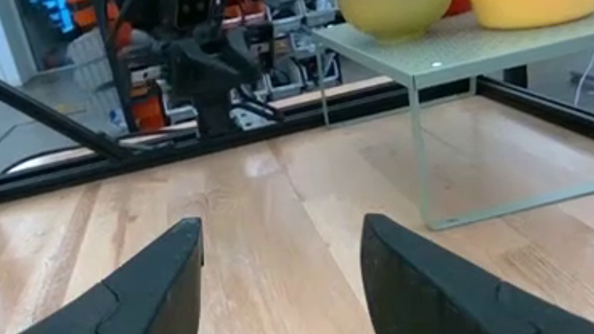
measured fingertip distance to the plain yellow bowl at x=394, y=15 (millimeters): 421
